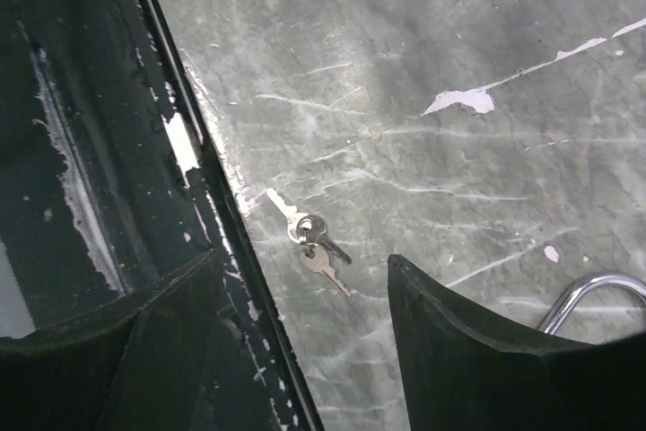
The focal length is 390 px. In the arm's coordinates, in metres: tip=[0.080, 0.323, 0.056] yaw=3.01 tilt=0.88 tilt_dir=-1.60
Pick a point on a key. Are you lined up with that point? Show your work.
Key: at (317, 260)
Where the gripper would land, going straight down: (318, 251)
Gap right in the image ≈ 0.000 m
Gap up in the image ≈ -0.005 m
Image right, in the arm's axes = (cos(yaw), sin(yaw)) = (cos(3.01), sin(3.01)) = (-0.991, 0.131)
Image up, in the arm's axes = (-sin(yaw), cos(yaw)) = (-0.131, -0.991)
Move = gap right × image right + gap up × image up = 0.000 × (-0.991, 0.131) + (-0.005) × (-0.131, -0.991) = (0.001, 0.005) m
New position = tip + move = (0.080, 0.323) + (0.001, 0.005) = (0.081, 0.328) m
Length of the move = √(0.001² + 0.005²) = 0.005 m
Lined up (within 0.02 m)? 0.005 < 0.02, so yes
